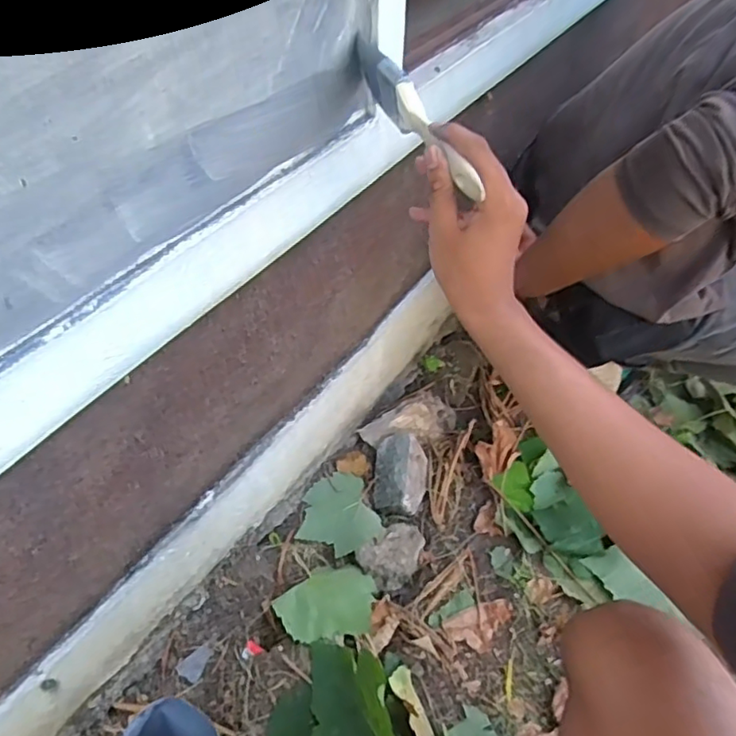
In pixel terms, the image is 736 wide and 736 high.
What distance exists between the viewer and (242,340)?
0.64 m

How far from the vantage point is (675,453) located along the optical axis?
425 mm

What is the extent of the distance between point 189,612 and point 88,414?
0.44 m

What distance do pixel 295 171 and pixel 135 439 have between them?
299 mm

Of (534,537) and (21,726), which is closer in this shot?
(21,726)

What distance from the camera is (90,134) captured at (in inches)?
15.30

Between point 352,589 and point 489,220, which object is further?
point 352,589

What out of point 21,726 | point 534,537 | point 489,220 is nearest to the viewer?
point 489,220

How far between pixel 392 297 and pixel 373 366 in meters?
0.12

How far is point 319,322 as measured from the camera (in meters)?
0.77

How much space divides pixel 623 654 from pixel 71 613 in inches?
21.54

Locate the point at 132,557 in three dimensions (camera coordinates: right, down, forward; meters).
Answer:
(-0.271, 0.218, 0.681)

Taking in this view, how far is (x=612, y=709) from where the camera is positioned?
441mm

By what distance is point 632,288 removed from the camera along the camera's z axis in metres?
0.79

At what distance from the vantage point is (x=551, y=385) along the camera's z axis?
17.62 inches

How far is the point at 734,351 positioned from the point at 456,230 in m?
0.65

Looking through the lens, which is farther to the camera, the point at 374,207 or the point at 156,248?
the point at 374,207

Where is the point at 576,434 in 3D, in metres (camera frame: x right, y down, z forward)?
(0.157, 0.050, 0.448)

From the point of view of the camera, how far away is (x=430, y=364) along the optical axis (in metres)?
1.14

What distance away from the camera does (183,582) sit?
0.77m

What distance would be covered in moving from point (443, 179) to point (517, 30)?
477mm

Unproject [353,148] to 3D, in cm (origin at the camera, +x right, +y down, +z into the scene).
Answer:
(-1.5, -22.5, 60.7)

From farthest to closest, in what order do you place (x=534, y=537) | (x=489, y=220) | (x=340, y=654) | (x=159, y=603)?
(x=534, y=537) → (x=340, y=654) → (x=159, y=603) → (x=489, y=220)
